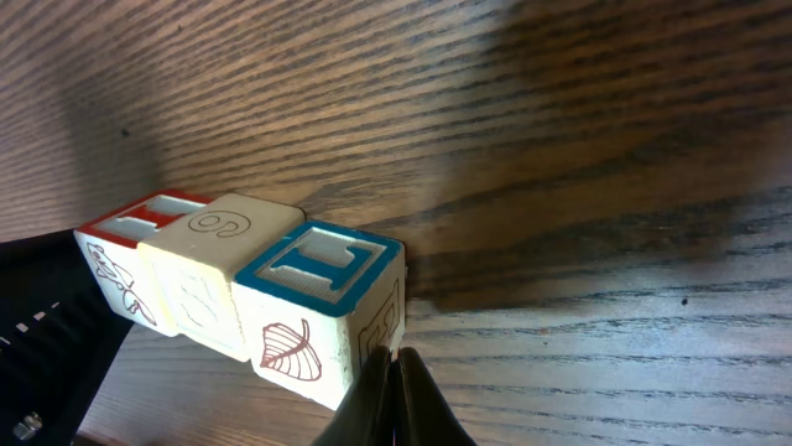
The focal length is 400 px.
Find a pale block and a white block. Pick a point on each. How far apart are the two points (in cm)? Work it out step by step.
Pale block: at (317, 290), depth ≈ 8.3 cm
White block: at (108, 236), depth ≈ 10.7 cm
Gap in the image plane ≈ 6.2 cm
Depth gap = 10.7 − 8.3 = 2.4 cm
Total distance = √(gap in the image plane² + depth gap²) = √(6.2² + 2.4²) = 6.6 cm
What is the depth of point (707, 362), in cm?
8.0
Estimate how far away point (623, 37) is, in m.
0.062
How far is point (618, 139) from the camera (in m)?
0.069
